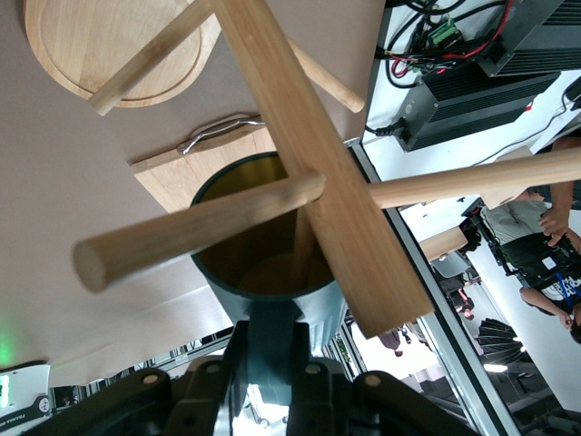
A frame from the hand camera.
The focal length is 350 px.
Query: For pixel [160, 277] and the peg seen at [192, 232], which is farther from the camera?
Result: The more distant is pixel [160, 277].
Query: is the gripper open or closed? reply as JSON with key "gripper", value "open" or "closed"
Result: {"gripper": "closed"}
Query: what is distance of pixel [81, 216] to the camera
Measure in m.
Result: Around 0.481 m.
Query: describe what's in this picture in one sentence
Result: A black gripper has a dark teal mug by a wooden rack with round pegs, with wooden boards on a table behind and people and electronics off to the right.
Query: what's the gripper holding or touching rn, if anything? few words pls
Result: a dark teal mug, by its handle
